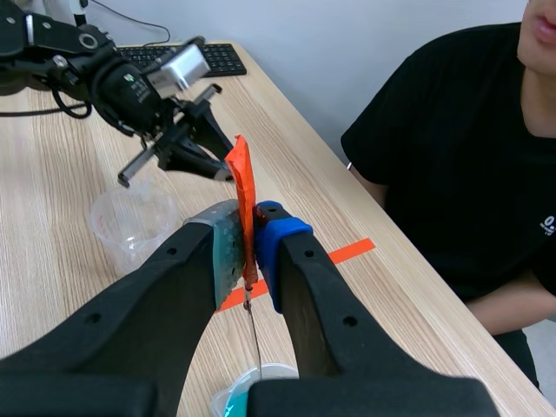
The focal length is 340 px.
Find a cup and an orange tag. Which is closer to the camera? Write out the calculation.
Cup: at (132, 221), depth ~ 46.4 cm
Orange tag: at (244, 182), depth ~ 11.2 cm
Depths: 11.2 < 46.4
Closer to the camera: orange tag
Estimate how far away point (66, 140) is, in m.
0.554
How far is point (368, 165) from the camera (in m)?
0.645
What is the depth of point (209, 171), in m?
0.357
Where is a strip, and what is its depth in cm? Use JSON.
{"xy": [344, 254], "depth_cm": 50.8}
